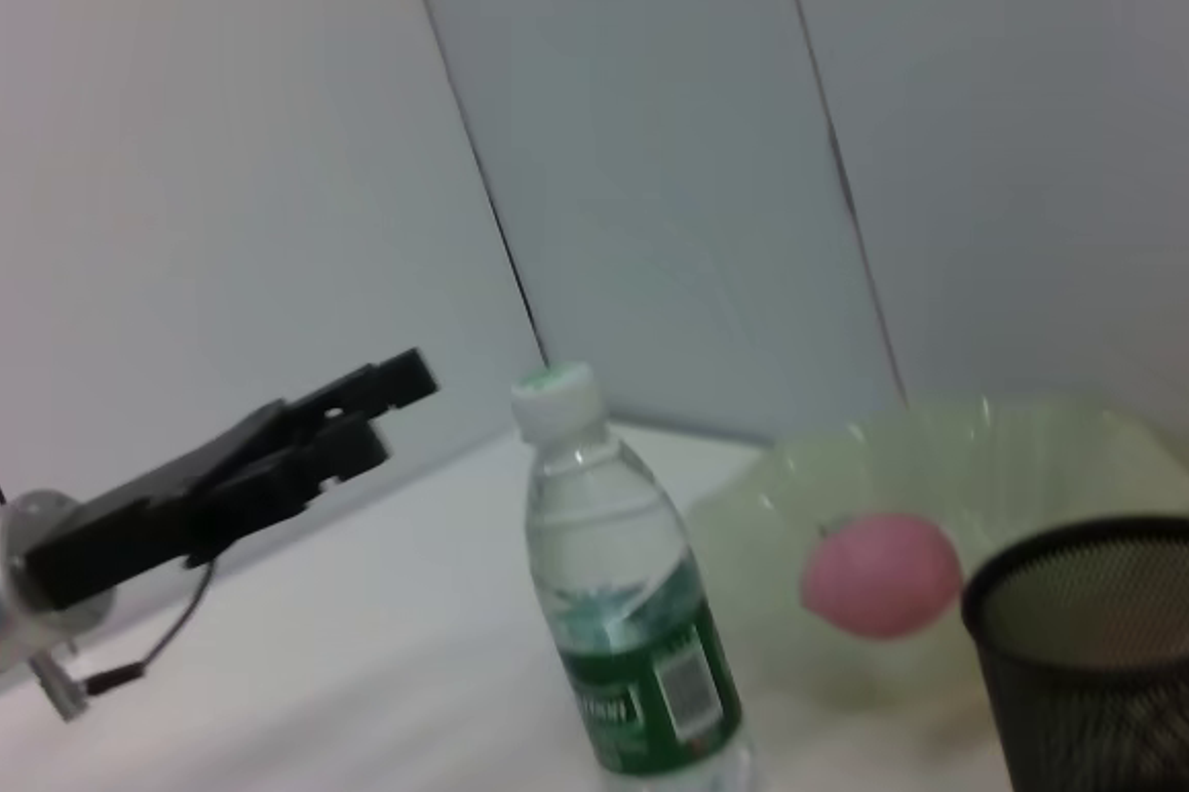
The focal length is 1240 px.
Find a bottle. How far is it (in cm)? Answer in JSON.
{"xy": [629, 643], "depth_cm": 44.2}
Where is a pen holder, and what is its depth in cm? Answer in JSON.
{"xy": [1111, 643], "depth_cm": 38.2}
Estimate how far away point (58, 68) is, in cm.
79.8
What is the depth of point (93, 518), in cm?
44.6
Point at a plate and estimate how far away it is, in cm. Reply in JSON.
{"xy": [988, 446], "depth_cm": 60.3}
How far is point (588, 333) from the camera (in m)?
0.930
